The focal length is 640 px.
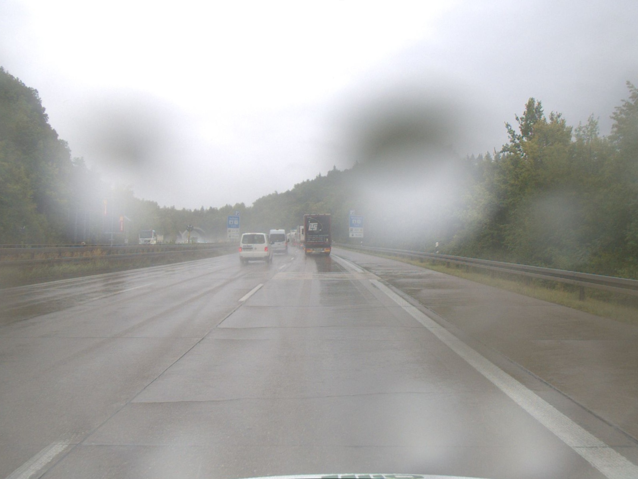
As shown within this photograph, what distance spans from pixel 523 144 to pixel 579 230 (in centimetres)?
891

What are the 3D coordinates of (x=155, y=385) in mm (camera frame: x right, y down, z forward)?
(-1674, 1422, 6662)

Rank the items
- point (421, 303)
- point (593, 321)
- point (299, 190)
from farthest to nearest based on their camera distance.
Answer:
point (299, 190)
point (421, 303)
point (593, 321)

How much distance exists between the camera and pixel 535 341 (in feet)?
31.5

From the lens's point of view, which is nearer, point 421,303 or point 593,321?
point 593,321

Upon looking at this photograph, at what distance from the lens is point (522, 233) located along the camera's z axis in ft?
106

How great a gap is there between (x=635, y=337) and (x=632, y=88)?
1913 centimetres

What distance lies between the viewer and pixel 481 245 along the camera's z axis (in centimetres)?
3967

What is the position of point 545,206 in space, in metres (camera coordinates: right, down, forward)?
(10.57, -1.48, 29.76)

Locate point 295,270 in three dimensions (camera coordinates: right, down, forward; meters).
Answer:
(-2.30, 2.79, 62.30)

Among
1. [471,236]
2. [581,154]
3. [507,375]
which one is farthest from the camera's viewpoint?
[471,236]

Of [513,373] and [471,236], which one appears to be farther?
[471,236]

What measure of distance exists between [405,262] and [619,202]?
61.0ft

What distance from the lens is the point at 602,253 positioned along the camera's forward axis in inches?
884

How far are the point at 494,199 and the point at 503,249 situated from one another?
4461 millimetres

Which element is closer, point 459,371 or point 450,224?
point 459,371

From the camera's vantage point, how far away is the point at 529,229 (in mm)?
31369

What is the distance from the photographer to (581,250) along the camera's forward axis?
2488cm

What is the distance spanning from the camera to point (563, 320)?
12237 millimetres

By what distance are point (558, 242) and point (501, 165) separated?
7.30 m

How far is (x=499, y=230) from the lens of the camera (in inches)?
1484

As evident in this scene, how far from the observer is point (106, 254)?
103 ft

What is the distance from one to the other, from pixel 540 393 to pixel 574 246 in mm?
21355
